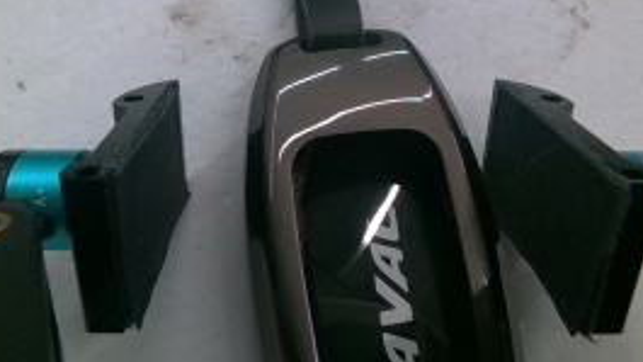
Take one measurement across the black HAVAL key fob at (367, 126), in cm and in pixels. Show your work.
True span ≈ 3.4 cm
Edge pixels: (248, 144), (452, 114)
Span in the image = √((452 - 248)² + (144 - 114)²) = 206 px
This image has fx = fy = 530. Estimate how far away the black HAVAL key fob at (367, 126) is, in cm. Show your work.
Depth = focal length × true span / span in the image = 530 × 3.4 / 206 = 8.7 cm
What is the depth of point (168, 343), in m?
0.095
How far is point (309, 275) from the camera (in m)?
0.078
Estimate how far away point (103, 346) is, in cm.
9.4
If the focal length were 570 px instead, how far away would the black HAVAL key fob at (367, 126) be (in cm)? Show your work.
Depth = focal length × true span / span in the image = 570 × 3.4 / 206 = 9.4 cm
